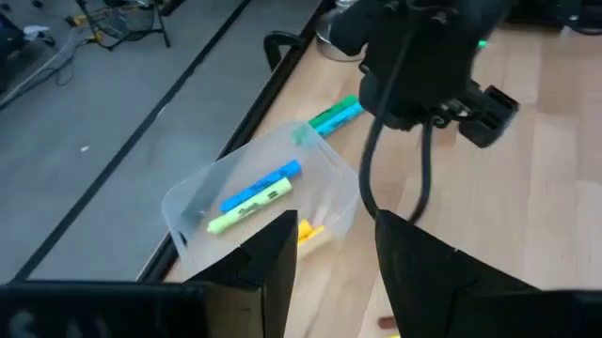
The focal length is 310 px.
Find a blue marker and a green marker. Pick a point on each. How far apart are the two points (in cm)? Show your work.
Blue marker: at (289, 170), depth ≈ 41.7 cm
Green marker: at (218, 225), depth ≈ 39.0 cm
Gap across the image ≈ 11.4 cm
Depth gap = 41.7 − 39.0 = 2.7 cm
Distance = √(gap across the image² + depth gap²) = √(11.4² + 2.7²) = 11.7 cm
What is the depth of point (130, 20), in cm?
228.5
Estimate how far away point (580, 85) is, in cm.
43.6
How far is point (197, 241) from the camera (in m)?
0.400
